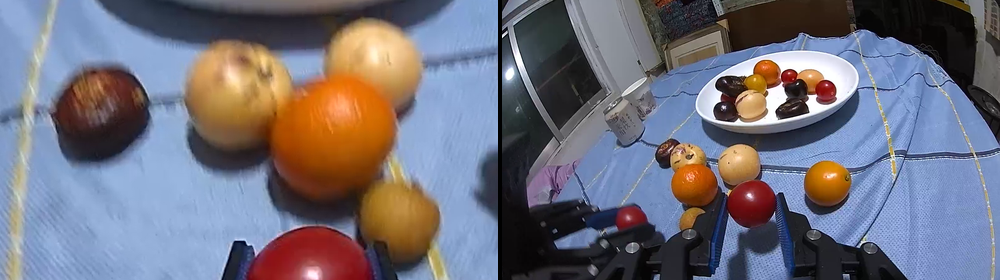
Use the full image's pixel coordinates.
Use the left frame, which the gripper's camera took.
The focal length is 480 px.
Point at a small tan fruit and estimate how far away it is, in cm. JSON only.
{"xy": [398, 220], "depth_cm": 15.4}
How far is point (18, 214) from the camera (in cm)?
16.9
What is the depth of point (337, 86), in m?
0.162
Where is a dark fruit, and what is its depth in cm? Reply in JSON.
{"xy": [101, 114], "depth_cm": 17.8}
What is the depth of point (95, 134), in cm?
17.7
